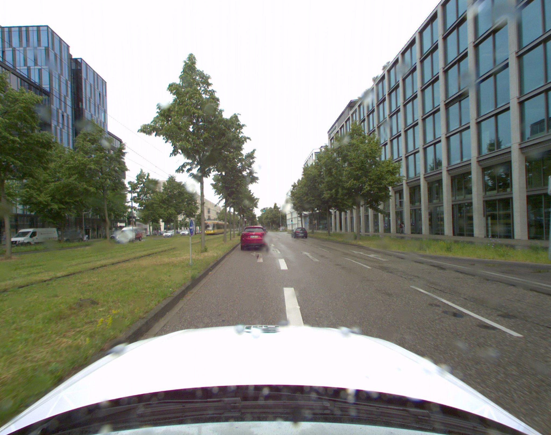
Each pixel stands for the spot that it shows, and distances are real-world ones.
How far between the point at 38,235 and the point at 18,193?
9085mm

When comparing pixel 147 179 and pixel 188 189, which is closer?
pixel 147 179

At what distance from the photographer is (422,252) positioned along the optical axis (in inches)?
551

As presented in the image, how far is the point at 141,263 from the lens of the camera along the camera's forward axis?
413 inches

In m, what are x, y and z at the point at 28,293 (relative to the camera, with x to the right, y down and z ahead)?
(-6.00, 1.81, 5.74)

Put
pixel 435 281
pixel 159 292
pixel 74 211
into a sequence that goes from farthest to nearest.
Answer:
pixel 74 211
pixel 435 281
pixel 159 292

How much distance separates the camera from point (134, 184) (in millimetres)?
31241

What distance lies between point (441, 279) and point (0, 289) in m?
11.9

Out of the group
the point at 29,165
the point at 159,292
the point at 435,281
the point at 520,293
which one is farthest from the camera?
the point at 29,165

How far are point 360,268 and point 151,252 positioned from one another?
1227 cm

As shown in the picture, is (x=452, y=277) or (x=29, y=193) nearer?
(x=452, y=277)

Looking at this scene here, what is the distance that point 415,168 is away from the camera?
35.0m

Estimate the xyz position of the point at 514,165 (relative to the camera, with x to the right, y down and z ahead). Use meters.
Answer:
(18.37, -3.92, 22.03)

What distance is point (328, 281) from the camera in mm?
7448

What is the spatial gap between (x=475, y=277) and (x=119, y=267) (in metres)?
12.1

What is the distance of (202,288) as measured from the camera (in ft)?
21.3

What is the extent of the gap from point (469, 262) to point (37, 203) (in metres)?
39.2

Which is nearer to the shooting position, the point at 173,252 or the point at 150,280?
the point at 150,280

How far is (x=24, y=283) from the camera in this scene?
6915mm

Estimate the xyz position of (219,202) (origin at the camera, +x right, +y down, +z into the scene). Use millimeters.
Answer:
(-5282, -1318, 23469)

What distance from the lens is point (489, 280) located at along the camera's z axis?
24.9ft

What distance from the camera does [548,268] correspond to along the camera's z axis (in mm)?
10102

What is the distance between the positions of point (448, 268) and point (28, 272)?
49.0ft
